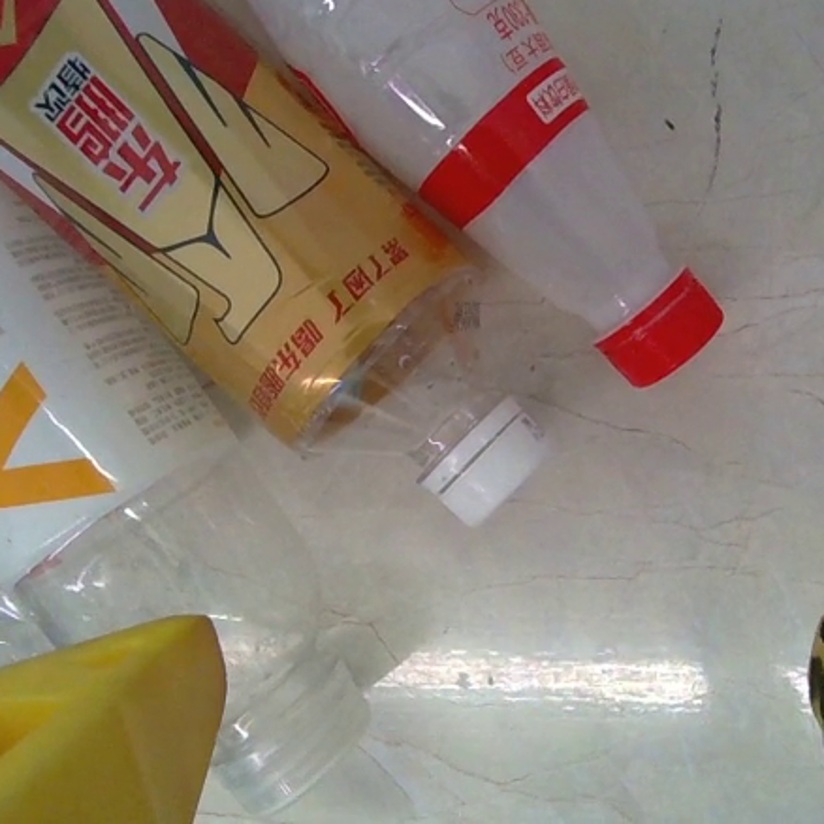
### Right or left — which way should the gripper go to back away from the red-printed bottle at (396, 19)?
right

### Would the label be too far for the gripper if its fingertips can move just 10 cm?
yes

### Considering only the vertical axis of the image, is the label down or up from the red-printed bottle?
down

